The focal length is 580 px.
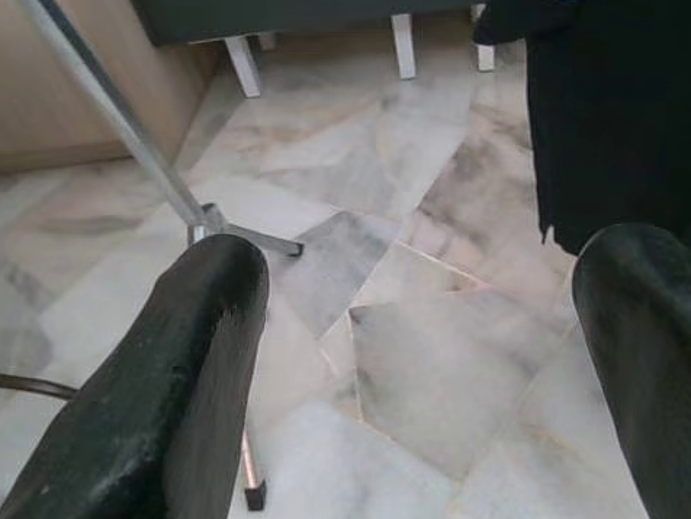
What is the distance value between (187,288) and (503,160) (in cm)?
106.3

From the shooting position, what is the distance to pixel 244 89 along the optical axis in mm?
1379

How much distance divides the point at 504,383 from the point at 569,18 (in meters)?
0.505

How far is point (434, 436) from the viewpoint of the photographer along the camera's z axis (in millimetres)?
783

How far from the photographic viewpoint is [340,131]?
4.041 feet

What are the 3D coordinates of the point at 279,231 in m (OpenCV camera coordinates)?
(-0.120, -0.052, 1.074)

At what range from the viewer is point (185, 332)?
71 millimetres

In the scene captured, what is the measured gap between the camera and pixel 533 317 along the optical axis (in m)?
0.866

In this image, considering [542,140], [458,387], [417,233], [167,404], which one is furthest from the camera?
[417,233]

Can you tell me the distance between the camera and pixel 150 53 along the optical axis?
1208 mm

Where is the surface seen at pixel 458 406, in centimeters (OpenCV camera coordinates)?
(15.7, 20.4, 80.5)

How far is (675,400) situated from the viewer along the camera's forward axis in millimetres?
70

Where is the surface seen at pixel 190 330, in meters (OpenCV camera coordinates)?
(-0.019, 0.009, 0.071)

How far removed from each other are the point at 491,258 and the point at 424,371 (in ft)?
0.748

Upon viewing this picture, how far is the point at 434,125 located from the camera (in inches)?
46.48

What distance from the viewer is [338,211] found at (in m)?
1.077

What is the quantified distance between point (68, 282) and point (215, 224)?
523 mm

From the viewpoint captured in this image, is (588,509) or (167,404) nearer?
(167,404)

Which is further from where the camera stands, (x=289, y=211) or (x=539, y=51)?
(x=289, y=211)

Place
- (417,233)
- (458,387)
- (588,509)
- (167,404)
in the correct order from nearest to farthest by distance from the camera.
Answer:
(167,404) < (588,509) < (458,387) < (417,233)

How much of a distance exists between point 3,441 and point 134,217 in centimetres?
46.8

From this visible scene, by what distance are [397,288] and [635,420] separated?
0.862m

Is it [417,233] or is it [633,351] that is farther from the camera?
[417,233]
